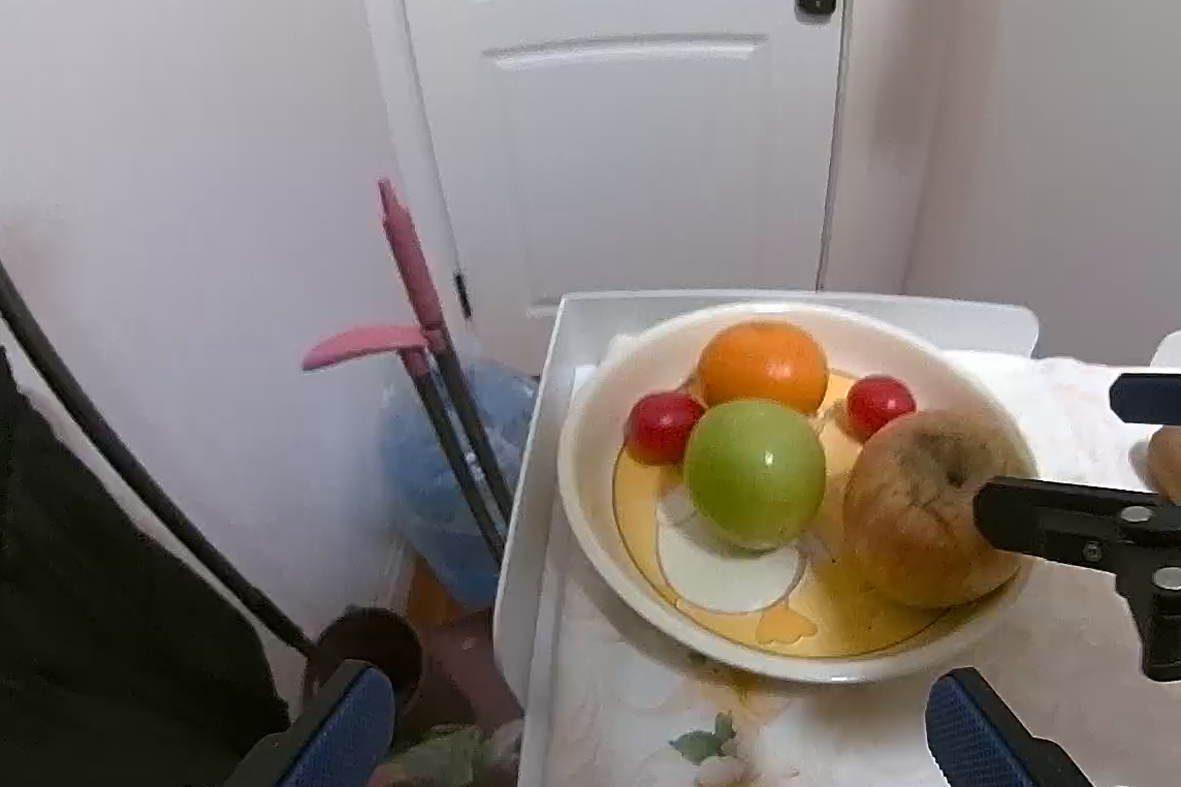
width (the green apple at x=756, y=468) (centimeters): 5.0
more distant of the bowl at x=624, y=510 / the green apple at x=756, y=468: bowl
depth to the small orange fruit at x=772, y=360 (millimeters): 259
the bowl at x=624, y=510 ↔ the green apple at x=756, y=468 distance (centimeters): 6.6
